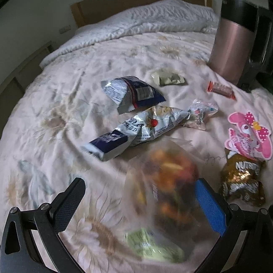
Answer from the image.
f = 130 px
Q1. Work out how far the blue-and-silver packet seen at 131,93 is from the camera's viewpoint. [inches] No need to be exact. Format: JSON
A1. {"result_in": 7}

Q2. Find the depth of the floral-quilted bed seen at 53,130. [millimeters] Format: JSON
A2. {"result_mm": 203}

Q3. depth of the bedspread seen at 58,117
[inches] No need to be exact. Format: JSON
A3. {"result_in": 9}

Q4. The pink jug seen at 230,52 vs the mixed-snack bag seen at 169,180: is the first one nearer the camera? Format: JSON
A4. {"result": false}

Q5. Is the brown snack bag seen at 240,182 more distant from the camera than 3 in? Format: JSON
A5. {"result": true}

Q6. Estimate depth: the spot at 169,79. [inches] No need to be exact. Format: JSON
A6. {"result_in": 9}

